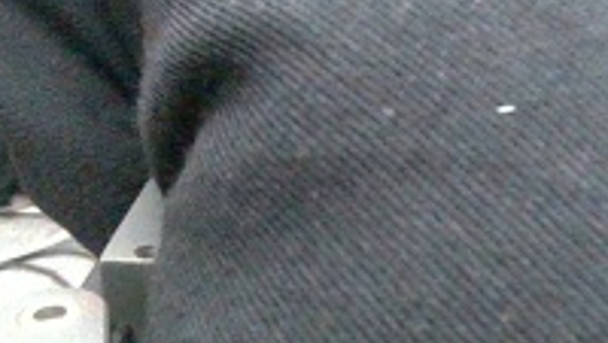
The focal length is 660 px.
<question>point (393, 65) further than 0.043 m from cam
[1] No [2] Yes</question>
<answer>2</answer>
